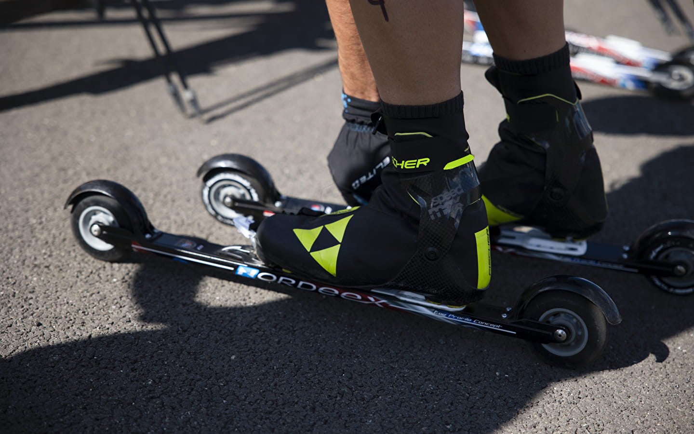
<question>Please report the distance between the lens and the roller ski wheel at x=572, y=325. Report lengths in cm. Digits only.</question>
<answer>88.2</answer>
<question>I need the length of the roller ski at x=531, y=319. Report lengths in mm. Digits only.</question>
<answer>717</answer>
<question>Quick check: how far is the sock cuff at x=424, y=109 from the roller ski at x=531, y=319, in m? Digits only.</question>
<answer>0.297</answer>
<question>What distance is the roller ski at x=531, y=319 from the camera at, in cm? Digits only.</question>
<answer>89.4</answer>
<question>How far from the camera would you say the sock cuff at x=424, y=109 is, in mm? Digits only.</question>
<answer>804</answer>
